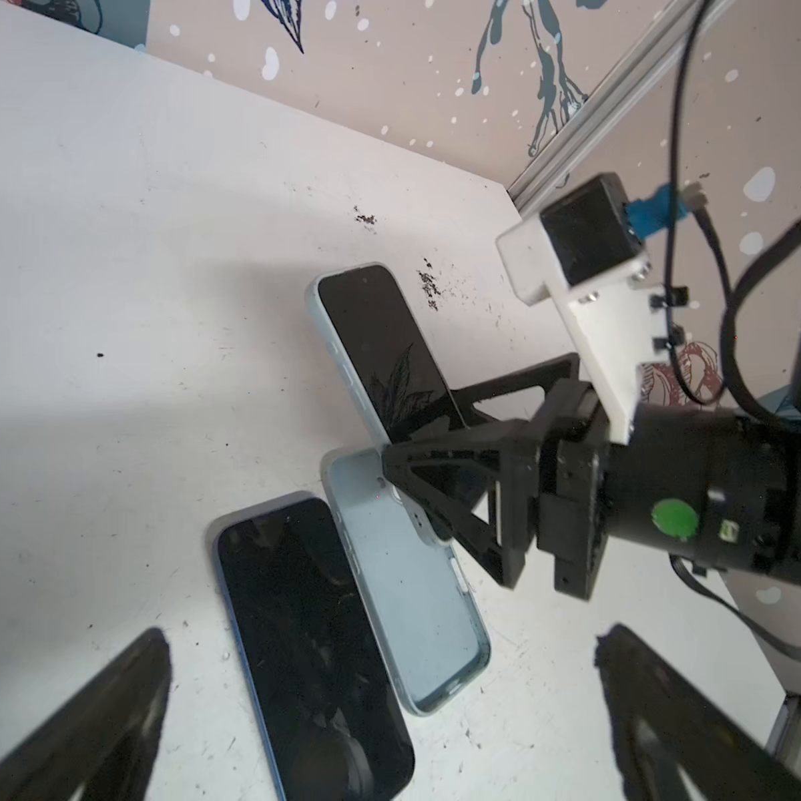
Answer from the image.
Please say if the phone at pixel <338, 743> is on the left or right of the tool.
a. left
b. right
a.
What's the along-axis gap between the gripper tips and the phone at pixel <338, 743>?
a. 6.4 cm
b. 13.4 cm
a.
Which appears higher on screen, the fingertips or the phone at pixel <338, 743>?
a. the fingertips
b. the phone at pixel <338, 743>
a.
